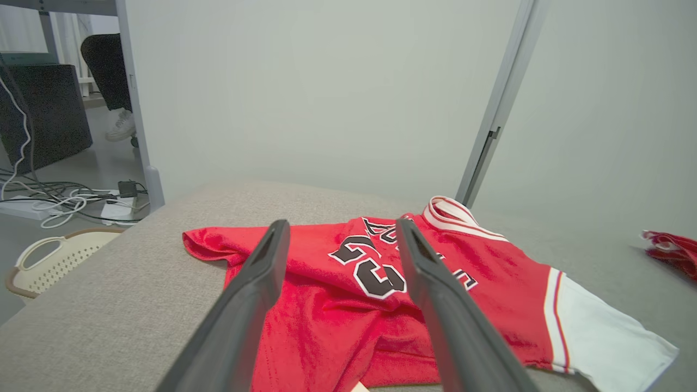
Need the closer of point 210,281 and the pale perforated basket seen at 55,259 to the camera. Point 210,281
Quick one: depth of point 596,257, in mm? Roughly 417 millimeters
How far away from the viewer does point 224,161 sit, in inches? Roughly 32.8 inches
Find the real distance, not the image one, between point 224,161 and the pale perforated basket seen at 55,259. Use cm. Roughly 46.7 centimeters
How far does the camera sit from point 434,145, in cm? Roughly 77.2 centimeters
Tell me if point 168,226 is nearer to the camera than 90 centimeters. Yes
